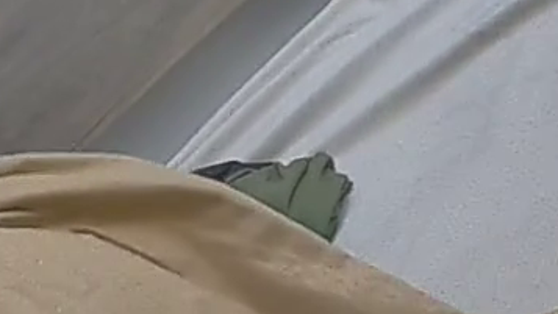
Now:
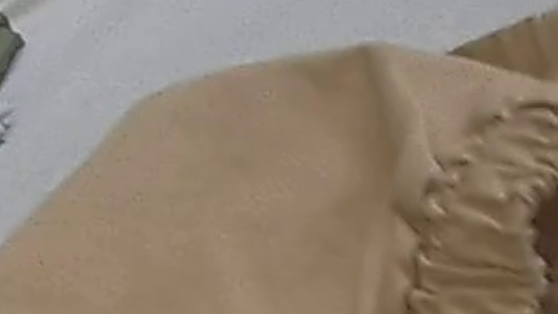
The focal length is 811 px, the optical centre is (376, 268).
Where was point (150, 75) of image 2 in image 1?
[536, 230]
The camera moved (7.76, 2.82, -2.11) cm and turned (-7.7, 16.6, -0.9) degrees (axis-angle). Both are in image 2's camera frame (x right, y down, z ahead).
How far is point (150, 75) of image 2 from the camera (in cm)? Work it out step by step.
In image 1: (536, 230)
Lens distortion: too large to triangulate
Depth ~ 38.5 cm
